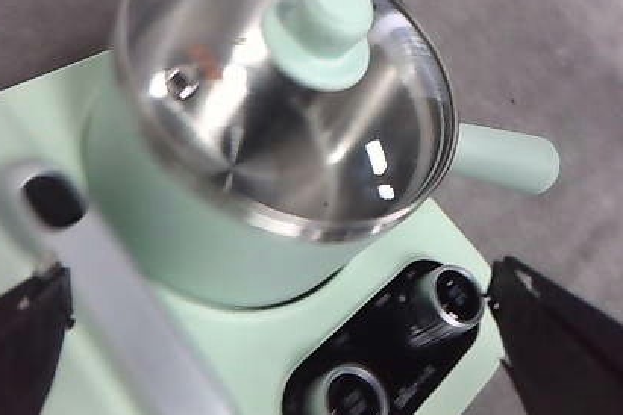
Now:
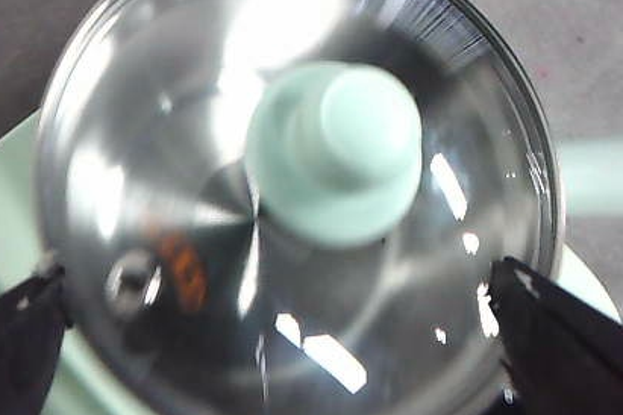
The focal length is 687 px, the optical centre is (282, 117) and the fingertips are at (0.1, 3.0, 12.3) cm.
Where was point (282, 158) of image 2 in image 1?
[282, 30]
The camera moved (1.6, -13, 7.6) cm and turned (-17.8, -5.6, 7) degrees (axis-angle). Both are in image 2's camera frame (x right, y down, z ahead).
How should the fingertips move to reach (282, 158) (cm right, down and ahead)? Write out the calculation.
Match in image 1: (282, 30)
Lens distortion: small
With the camera's turn undone = (282, 30) rotated by (17.8, 5.6, -7) degrees = (327, -208)
Disparity in y = -208 - 158 = -366 px
Pixels from centre = -208 - 117 = -325 px
Depth = (focal length * move down - pixels from centre * move ahead) / disparity = (687 * (-13) - (-325) * 7.6) / (-366) = (-8931 - (-2470)) / (-366) = -6461 / (-366) = 17.7 cm
Right of the camera = (x - centre x) * depth / focal length = (282 - 282) * 17.7 / 687 = 0.0 cm
Down from the camera = (y - centre y) * depth / focal length = (158 - 117) * 17.7 / 687 = 1.1 cm
Offset = (right, down, depth) - fingertips = (0.0, 1.1, 17.7) - (0.1, 3.0, 12.3) = (-0.1, -1.9, 5.4) cm
If I closed now, would that point be between the fingertips? no
